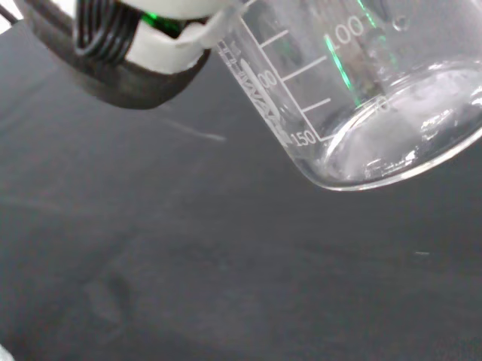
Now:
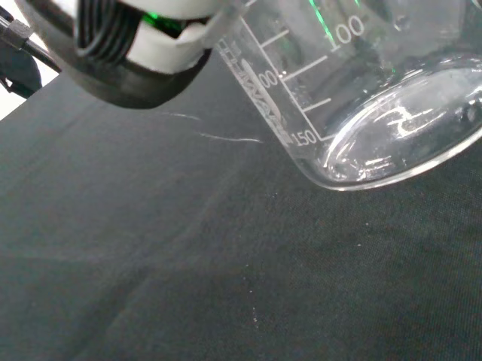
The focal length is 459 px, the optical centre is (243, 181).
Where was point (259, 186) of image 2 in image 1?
[222, 177]
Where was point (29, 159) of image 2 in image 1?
out of view
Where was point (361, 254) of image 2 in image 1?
[296, 231]
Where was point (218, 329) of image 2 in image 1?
[198, 275]
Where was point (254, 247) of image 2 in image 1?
[221, 221]
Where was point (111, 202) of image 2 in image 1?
[91, 175]
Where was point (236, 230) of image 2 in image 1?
[206, 208]
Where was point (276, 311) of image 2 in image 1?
[239, 265]
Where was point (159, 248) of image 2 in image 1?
[143, 217]
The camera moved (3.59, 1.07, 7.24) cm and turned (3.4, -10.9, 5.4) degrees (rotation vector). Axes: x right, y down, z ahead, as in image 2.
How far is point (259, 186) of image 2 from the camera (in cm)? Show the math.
In image 1: (222, 177)
Lens distortion: small
Without the rotation = (222, 177) rotated by (-3.4, 10.9, -5.4) degrees = (311, 202)
Parallax in x = 311 − 259 = 52 px
Pixels from centre = 311 − 243 = 68 px
Depth = (focal length × move right − pixels from centre × move ahead) / parallax = (459 × 3.59 − 68 × 7.24) / 52 = (1647.81 − 492.32) / 52 = 1155.49 / 52 = 22.2 cm
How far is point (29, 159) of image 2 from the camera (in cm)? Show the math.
In image 1: out of view, so can't triangulate
Depth by eye ≈ 42.8 cm
